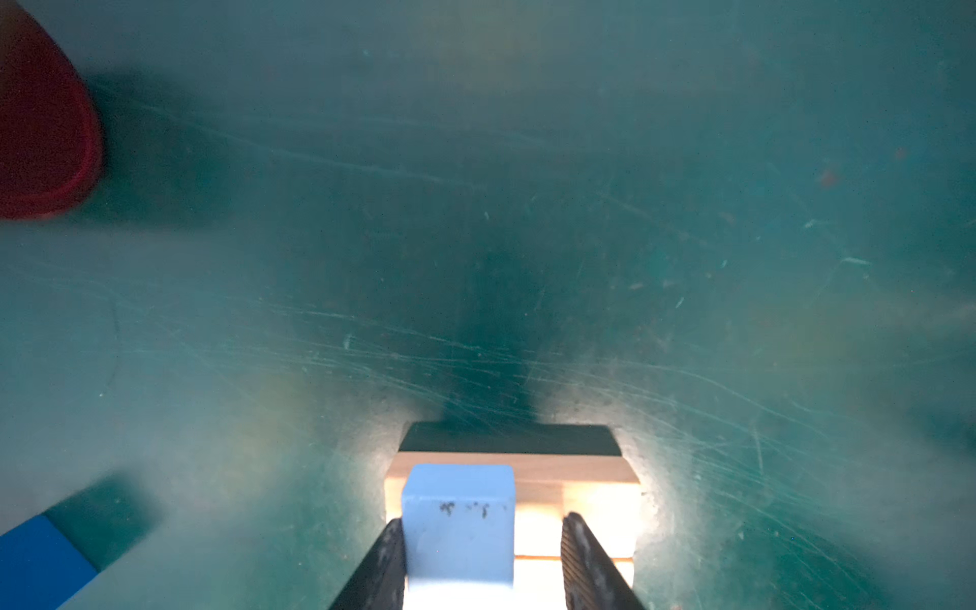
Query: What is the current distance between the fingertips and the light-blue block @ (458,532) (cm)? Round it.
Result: 1 cm
